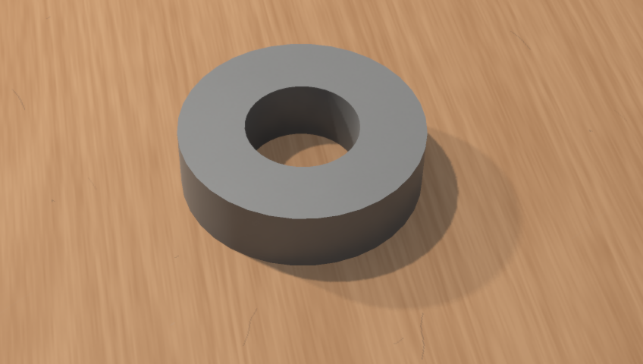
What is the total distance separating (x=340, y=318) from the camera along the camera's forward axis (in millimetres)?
323

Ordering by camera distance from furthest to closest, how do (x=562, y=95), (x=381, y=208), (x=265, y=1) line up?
1. (x=265, y=1)
2. (x=562, y=95)
3. (x=381, y=208)

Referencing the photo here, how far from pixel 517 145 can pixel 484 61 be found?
0.038 meters

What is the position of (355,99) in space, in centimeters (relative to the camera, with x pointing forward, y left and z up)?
(35.2, -1.0, 2.3)

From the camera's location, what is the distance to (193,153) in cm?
33.6

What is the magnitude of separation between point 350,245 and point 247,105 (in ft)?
0.166

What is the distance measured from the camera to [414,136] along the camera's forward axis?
34.3 cm

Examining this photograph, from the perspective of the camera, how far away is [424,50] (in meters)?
0.396

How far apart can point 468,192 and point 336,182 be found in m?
0.045

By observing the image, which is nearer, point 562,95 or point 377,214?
point 377,214

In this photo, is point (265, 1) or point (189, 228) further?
point (265, 1)

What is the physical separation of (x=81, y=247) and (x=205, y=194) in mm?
38

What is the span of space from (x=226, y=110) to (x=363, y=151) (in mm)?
41

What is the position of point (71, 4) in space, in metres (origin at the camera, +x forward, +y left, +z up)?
(0.409, 0.082, 0.058)

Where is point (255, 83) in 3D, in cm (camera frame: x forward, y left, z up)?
(35.6, 1.9, 2.8)

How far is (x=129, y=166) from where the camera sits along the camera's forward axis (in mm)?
359

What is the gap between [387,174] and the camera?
33.2cm

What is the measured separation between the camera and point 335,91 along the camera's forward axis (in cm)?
35.4

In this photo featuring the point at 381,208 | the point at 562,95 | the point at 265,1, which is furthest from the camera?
the point at 265,1

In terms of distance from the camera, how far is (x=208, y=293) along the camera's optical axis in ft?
1.076

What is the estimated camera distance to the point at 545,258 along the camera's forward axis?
0.338 m

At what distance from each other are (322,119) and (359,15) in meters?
0.058

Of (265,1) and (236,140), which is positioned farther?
(265,1)
